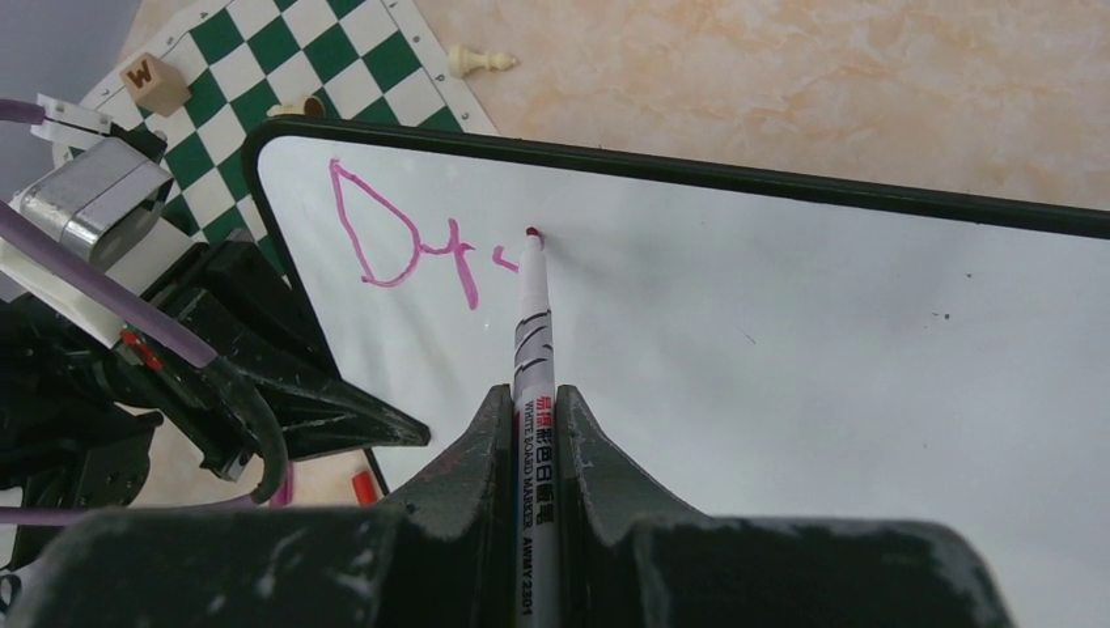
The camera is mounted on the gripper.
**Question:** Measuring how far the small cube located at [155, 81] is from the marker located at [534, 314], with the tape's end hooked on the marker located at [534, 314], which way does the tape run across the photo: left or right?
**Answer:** left

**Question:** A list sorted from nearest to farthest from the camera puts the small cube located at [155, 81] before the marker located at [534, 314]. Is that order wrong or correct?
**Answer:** wrong

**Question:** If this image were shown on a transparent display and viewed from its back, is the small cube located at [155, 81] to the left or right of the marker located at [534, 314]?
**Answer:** right

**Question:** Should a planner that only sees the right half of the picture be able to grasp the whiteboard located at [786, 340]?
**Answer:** yes

